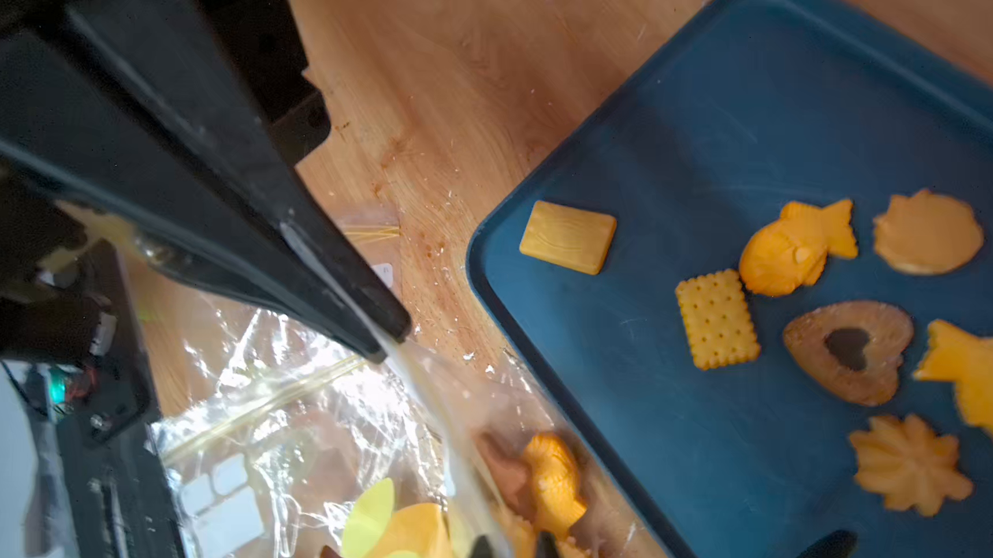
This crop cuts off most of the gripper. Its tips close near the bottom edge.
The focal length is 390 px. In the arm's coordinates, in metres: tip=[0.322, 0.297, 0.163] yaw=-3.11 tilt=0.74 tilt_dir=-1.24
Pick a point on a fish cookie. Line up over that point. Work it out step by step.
Fish cookie: at (550, 476)
Where the gripper would land: (577, 485)
Error right in the image ~ -0.015 m
Error up in the image ~ 0.004 m
Image right, in the arm's axes = (cos(yaw), sin(yaw)) = (cos(-3.11), sin(-3.11)) = (-1.000, -0.032)
Image up, in the arm's axes = (-sin(yaw), cos(yaw)) = (0.032, -1.000)
Move = error right * image right + error up * image up = -0.015 * (-1.000, -0.032) + 0.004 * (0.032, -1.000) = (0.015, -0.004) m
Target = tip + move = (0.322, 0.297) + (0.015, -0.004) = (0.337, 0.293) m
Distance to move = sqrt(0.015**2 + (-0.004)**2) = 0.016 m
Lined up to begin with (within 0.02 m)? 0.016 < 0.02, so yes
